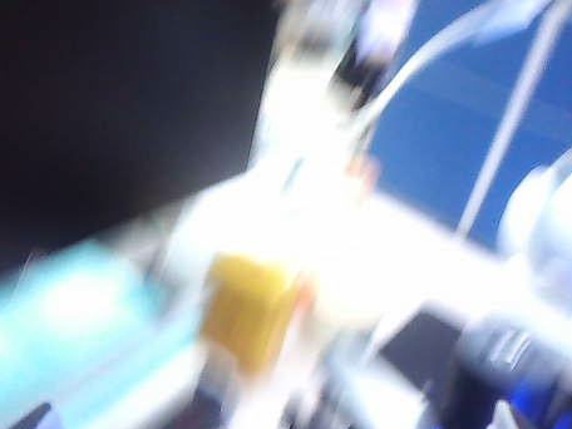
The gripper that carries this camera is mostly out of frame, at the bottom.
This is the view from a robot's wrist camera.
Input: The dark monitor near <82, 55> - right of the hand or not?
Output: no
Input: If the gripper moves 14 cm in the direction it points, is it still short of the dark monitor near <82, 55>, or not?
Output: yes
